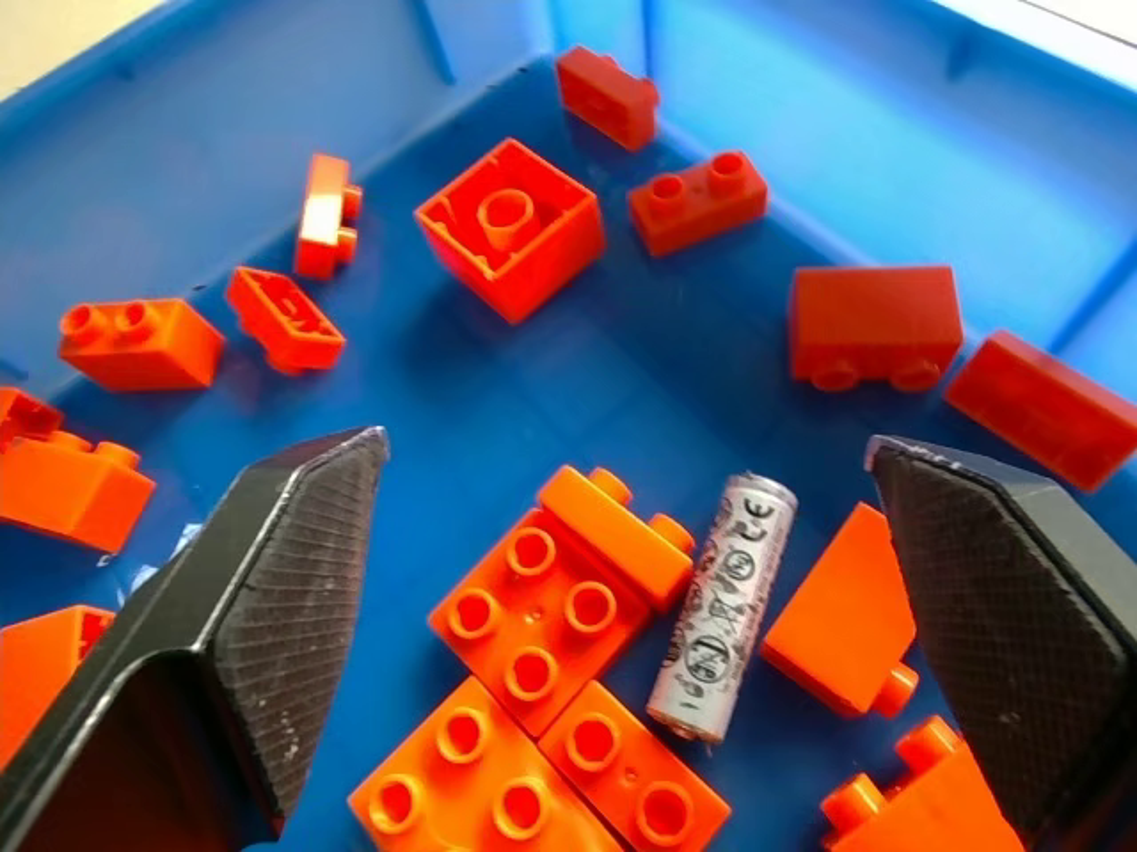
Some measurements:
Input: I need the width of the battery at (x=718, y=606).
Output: 0.013 m
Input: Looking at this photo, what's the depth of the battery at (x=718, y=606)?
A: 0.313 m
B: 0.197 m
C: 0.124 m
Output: C
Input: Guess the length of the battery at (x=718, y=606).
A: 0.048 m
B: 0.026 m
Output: A
